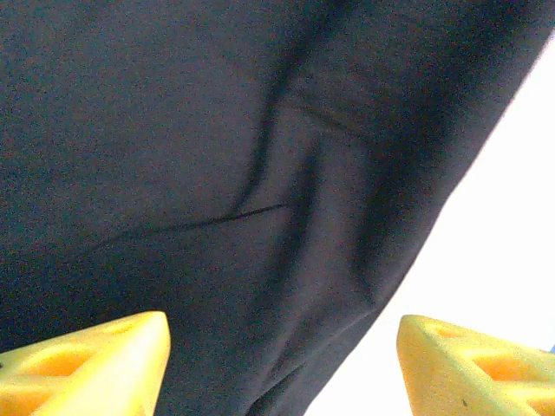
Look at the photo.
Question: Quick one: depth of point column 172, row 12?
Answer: Its depth is about 0.265m.

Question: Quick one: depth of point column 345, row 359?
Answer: Its depth is about 0.209m.

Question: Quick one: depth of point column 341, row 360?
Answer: Its depth is about 0.207m.

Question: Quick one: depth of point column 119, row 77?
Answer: Its depth is about 0.236m.

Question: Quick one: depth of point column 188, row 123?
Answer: Its depth is about 0.236m.

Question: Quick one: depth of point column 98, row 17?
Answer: Its depth is about 0.247m.

